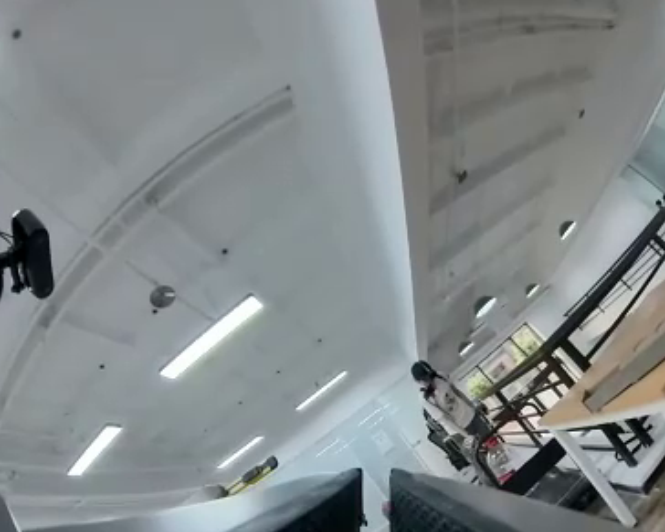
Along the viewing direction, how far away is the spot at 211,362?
3.97 m

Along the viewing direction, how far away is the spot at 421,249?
2.14 m

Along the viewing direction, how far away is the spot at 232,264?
3.15 m

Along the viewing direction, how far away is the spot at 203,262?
2.93 m

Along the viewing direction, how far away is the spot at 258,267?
3.38 m

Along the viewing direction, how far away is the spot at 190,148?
2.02 m

